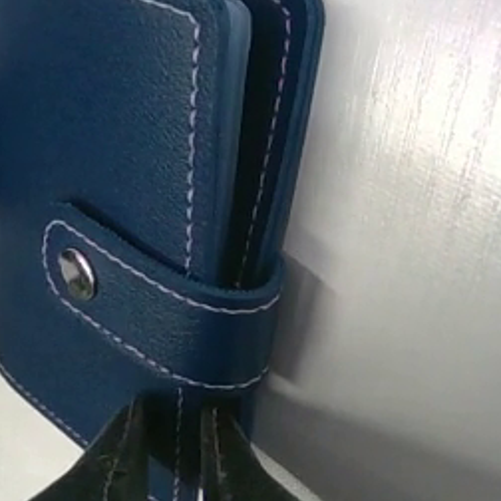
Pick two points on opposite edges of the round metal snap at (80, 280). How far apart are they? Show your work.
True span ≈ 1.0 cm
Opposite edges: (65, 249), (89, 299)
Span in pixels = sqrt((89 - 65)^2 + (299 - 249)^2) = 55 px
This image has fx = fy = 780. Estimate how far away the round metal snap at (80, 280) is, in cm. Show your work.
Distance = focal length * true span / span in pixels = 780 * 1.0 / 55 = 14.2 cm
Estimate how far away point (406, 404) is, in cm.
12.0
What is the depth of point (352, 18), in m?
0.105
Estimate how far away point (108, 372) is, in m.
0.150
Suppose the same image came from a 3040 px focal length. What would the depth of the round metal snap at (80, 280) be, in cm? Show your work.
Distance = focal length * true span / span in pixels = 3040 * 1.0 / 55 = 55.3 cm
